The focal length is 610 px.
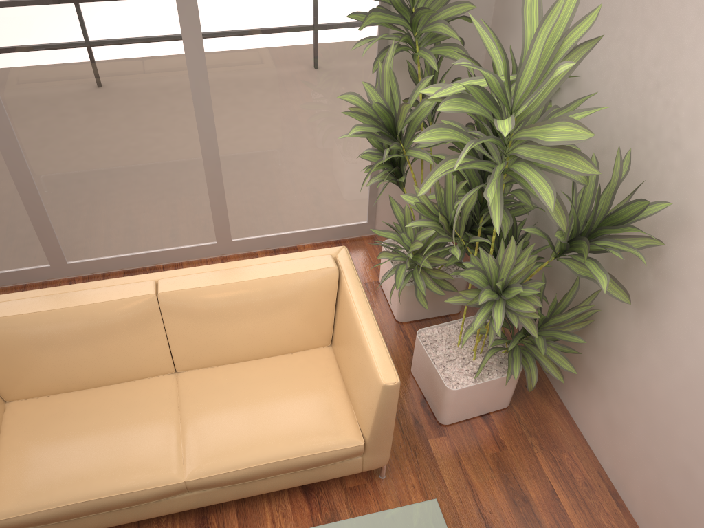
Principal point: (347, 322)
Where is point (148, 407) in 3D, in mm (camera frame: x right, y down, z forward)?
(-884, 375, 2699)

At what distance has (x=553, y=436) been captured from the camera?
10.3ft

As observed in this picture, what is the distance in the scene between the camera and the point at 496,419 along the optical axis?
3.19m

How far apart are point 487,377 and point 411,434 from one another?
0.48 meters

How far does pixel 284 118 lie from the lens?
346 cm

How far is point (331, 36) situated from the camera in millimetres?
3191

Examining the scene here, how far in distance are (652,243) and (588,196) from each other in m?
0.30

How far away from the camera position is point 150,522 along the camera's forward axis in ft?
9.05

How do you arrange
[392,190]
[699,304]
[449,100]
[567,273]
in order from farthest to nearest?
1. [392,190]
2. [567,273]
3. [699,304]
4. [449,100]

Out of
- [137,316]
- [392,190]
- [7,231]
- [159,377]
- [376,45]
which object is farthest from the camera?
[392,190]

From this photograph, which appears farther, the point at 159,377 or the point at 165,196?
the point at 165,196

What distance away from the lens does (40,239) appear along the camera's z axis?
361 centimetres

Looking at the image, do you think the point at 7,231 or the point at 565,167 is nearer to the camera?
the point at 565,167

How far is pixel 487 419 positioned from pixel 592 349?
0.64m

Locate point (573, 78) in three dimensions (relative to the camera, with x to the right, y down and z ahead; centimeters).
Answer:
(102, -110, 273)

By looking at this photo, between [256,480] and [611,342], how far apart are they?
1.71 m

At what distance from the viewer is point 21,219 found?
11.5 ft

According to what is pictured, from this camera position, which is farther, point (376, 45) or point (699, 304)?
point (376, 45)

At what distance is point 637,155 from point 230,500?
2.22 metres

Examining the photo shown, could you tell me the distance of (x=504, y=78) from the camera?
192 centimetres

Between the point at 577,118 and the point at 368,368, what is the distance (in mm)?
1189

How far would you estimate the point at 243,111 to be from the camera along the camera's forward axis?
132 inches

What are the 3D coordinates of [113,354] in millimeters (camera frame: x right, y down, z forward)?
(-1030, 139, 2672)
